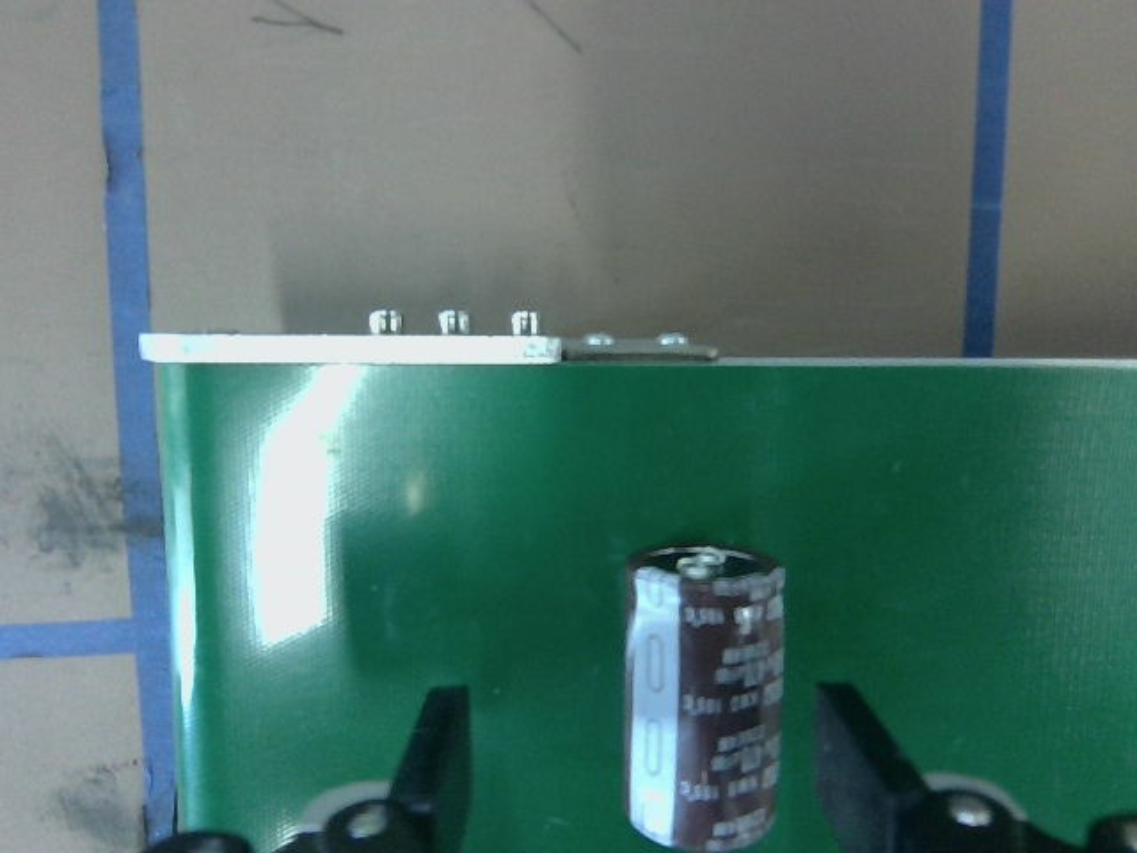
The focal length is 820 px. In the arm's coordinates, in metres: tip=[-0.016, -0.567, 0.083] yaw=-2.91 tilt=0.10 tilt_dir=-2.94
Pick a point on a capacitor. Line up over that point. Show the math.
Capacitor: pixel (706, 695)
Going straight down, the gripper lands at: (636, 724)
Gap right in the picture ≈ 0.012 m
Gap up in the picture ≈ 0.007 m
Picture right, in the arm's axes = (cos(yaw), sin(yaw)) = (cos(-2.91), sin(-2.91)) = (-0.973, -0.230)
Picture up, in the arm's axes = (-sin(yaw), cos(yaw)) = (0.230, -0.973)
Move = gap right × picture right + gap up × picture up = 0.012 × (-0.973, -0.230) + 0.007 × (0.230, -0.973) = (-0.010, -0.010) m
New position = tip + move = (-0.016, -0.567) + (-0.010, -0.010) = (-0.026, -0.577) m
Length of the move = √((-0.010)² + (-0.010)²) = 0.014 m
Lined up before moving (within 0.02 m)? 0.014 < 0.02, so yes
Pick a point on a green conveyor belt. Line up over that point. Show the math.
Green conveyor belt: pixel (445, 532)
Going straight down, the gripper lands at: (636, 724)
Gap right in the picture ≈ -0.037 m
Gap up in the picture ≈ 0.036 m
Picture right, in the arm's axes = (cos(yaw), sin(yaw)) = (cos(-2.91), sin(-2.91)) = (-0.973, -0.230)
Picture up, in the arm's axes = (-sin(yaw), cos(yaw)) = (0.230, -0.973)
Move = gap right × picture right + gap up × picture up = -0.037 × (-0.973, -0.230) + 0.036 × (0.230, -0.973) = (0.044, -0.027) m
New position = tip + move = (-0.016, -0.567) + (0.044, -0.027) = (0.028, -0.594) m
Length of the move = √(0.044² + (-0.027)²) = 0.052 m
Lined up before moving (within 0.02 m)? 0.052 ≥ 0.02, so no
